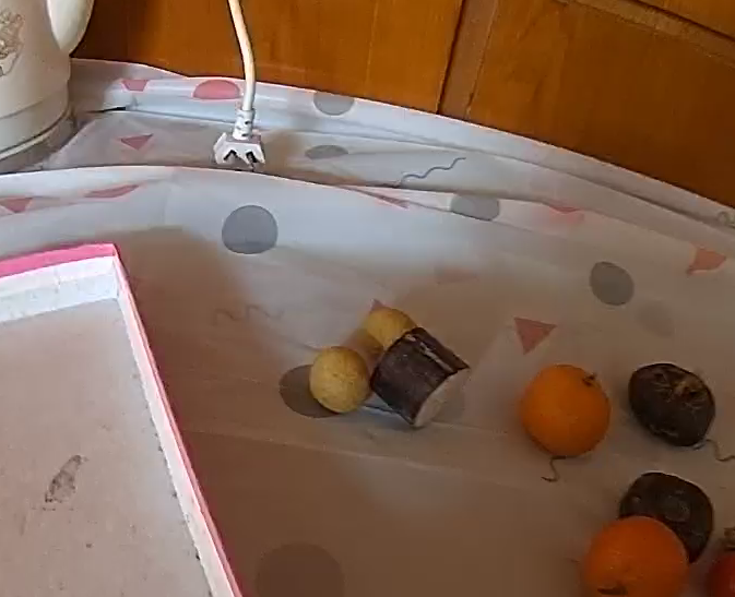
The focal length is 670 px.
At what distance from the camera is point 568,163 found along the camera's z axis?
500 millimetres

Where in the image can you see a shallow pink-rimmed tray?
(175, 419)

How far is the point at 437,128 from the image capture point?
498 mm

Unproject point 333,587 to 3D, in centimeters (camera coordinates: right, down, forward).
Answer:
(-1.2, 9.6, 21.0)

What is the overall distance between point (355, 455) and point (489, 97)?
34.3 centimetres

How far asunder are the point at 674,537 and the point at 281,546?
14.4cm

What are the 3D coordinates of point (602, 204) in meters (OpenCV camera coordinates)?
(0.168, -0.072, 0.464)

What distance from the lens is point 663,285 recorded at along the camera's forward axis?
0.405 metres

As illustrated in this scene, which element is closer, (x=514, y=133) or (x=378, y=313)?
(x=378, y=313)

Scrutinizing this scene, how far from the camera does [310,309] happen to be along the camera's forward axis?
0.330 metres

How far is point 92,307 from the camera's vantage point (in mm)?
302

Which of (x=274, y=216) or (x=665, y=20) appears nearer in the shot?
(x=274, y=216)

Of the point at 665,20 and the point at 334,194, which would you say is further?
the point at 665,20

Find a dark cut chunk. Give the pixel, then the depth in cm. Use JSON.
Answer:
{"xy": [417, 378], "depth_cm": 26.5}

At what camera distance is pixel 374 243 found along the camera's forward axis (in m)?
0.377

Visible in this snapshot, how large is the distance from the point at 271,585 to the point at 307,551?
0.019m

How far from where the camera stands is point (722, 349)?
38.6 centimetres

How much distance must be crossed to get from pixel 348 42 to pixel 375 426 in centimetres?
33.2

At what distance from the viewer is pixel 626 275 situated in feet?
1.329
